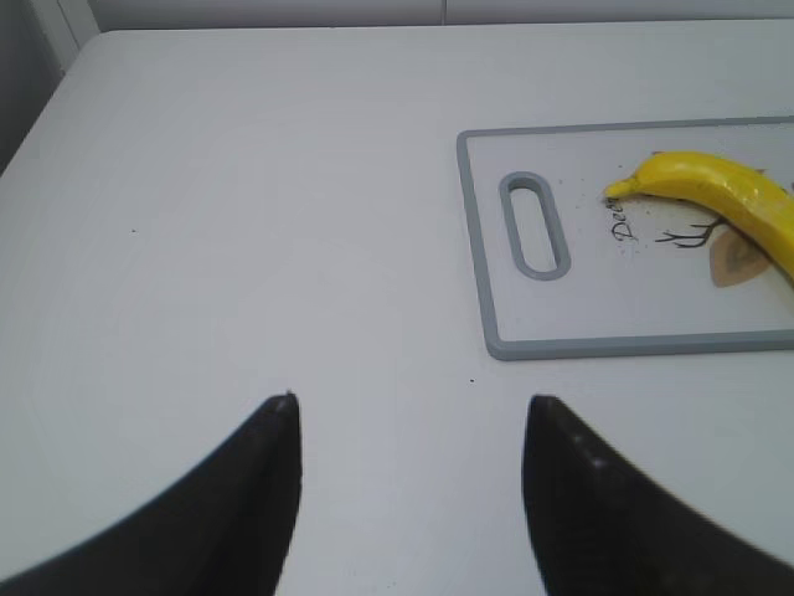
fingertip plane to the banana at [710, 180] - 13.3 in
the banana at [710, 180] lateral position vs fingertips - 8.6 in right
